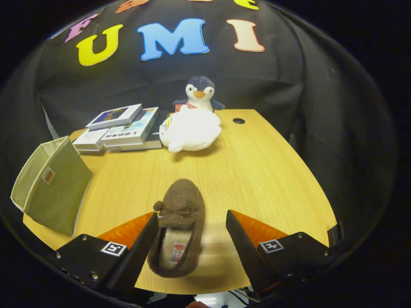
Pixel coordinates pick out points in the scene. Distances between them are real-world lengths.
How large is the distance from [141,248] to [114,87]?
0.879 m

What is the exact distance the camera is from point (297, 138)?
66.7cm

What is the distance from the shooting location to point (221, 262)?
183mm

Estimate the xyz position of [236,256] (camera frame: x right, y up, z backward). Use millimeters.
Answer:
(64, -217, -189)

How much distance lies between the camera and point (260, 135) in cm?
47.4

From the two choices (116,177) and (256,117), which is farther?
(256,117)

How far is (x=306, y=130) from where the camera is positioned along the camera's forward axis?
0.582 m

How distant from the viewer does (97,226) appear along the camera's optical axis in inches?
8.89

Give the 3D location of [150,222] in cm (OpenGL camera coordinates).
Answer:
(-5.0, -7.3, -10.9)

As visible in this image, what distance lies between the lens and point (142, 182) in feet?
1.131

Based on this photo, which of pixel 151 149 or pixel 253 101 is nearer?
pixel 151 149

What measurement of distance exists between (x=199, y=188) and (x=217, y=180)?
0.050 metres

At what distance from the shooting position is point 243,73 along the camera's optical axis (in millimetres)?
611

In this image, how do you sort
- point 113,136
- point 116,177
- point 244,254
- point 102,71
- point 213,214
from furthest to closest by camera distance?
point 102,71, point 113,136, point 116,177, point 213,214, point 244,254

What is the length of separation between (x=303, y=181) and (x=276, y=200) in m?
0.113

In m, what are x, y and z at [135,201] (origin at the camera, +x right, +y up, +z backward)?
(-0.171, -0.136, -0.298)

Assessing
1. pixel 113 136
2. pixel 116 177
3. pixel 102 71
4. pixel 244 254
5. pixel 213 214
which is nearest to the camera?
pixel 244 254

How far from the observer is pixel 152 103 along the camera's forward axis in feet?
2.347

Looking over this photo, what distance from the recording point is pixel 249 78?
62.2cm

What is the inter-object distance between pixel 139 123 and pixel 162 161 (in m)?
0.209

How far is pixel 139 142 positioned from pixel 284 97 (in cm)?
76.0

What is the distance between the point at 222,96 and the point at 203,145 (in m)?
0.451
